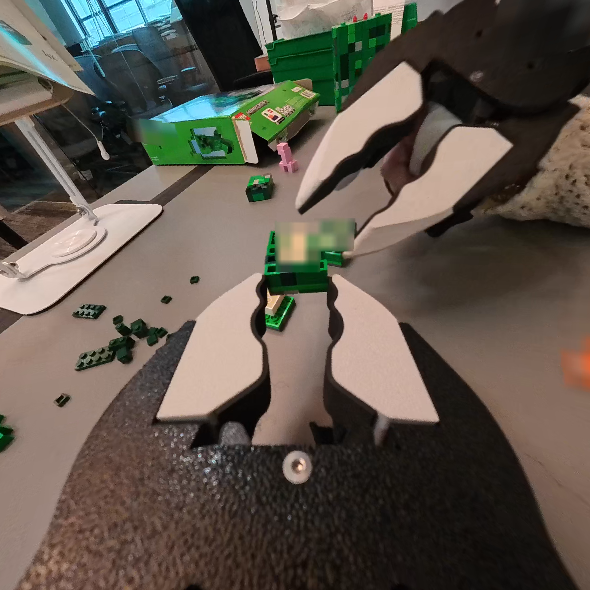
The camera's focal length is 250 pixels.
How far does pixel 505,128 lie from the point of view of this shot (centimeters)? Answer: Maybe 11.9 centimeters.
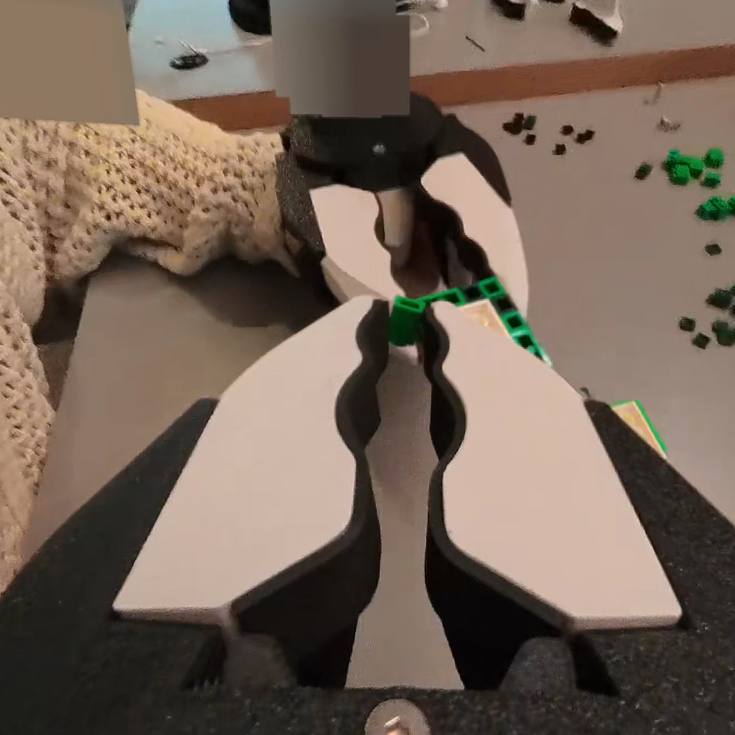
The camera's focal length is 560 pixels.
How far does pixel 653,362 lie from the point of view of this shot (centimeters)? Answer: Maybe 30.6 centimeters.
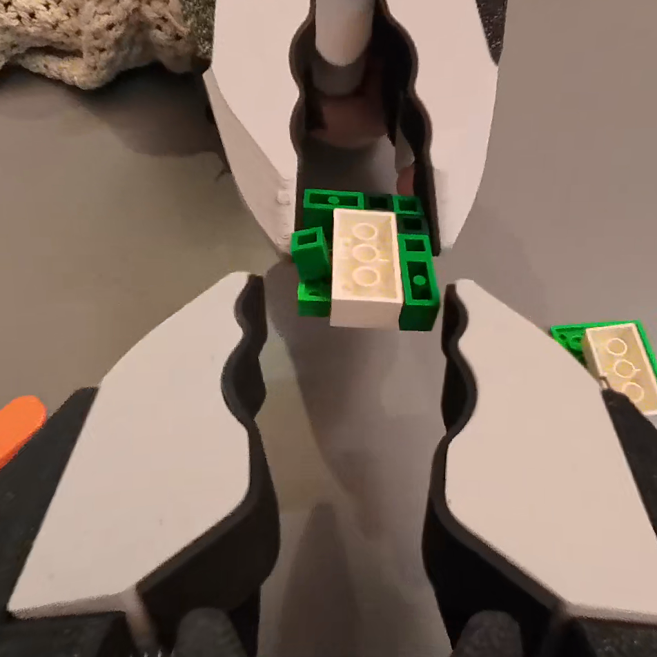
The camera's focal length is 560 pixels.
How far does pixel 34,531 lie from the point of view of this shot (centimeters)? Answer: Maybe 7.1 centimeters.
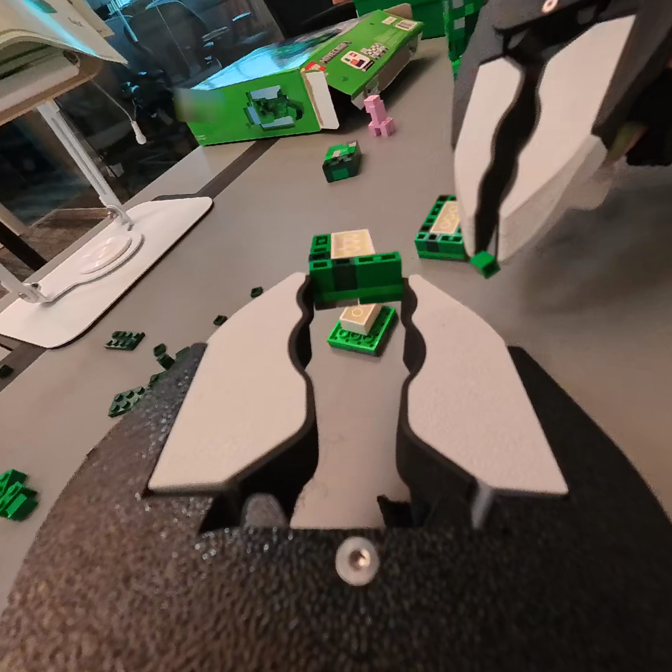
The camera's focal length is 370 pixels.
How far does pixel 496,64 lie from the point of view of this shot (centimeters)? Answer: Maybe 15.7 centimeters.
